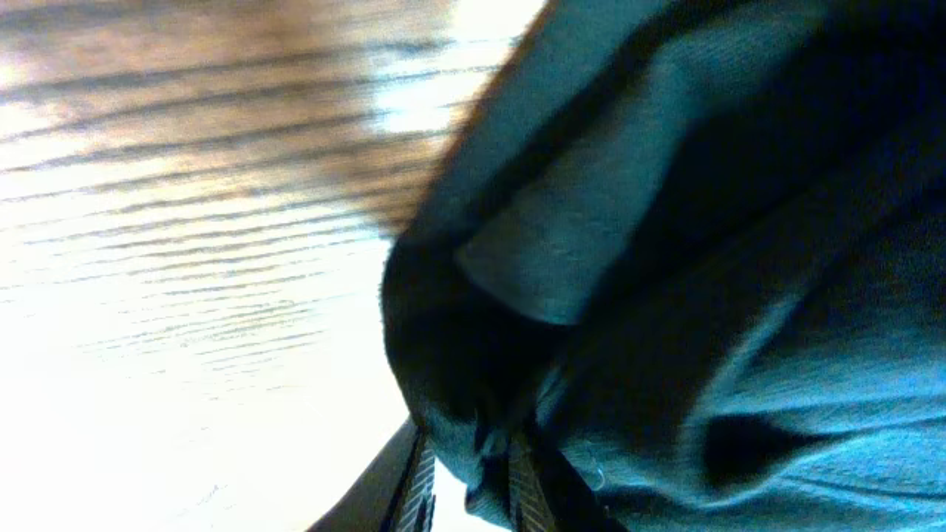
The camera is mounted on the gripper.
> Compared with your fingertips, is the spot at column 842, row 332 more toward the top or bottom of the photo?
top
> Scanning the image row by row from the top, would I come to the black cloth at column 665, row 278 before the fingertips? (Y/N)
Y
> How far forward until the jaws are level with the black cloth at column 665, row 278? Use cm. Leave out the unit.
2.7
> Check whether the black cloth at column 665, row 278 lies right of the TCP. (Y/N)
Y
